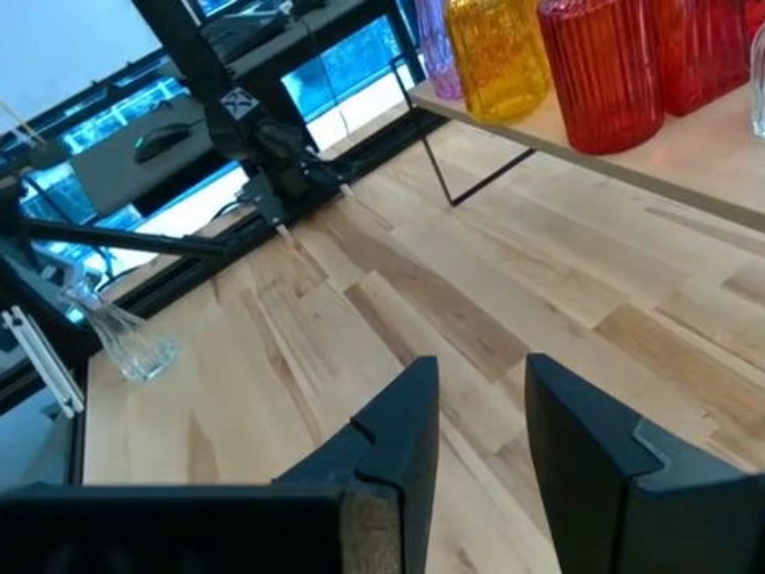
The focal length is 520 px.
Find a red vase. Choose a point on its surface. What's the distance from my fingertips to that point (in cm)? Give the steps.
Where the fingertips would meet: pixel (482, 377), depth ≈ 10.9 cm
Red vase: pixel (595, 31), depth ≈ 27.6 cm
Ahead = object depth − fingertip depth = 27.6 − 10.9 = 16.7 cm
Right of the fingertips ≈ 7.7 cm
Down from the fingertips ≈ -15.7 cm
Distance = √(ahead² + right² + down²) = √(16.7² + 7.7² + (-15.7)²) = 24.2 cm
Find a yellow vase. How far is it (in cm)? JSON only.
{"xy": [490, 24], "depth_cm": 35.8}
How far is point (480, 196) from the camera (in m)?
0.616
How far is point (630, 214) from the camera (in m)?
0.495
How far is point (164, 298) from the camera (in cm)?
71.9
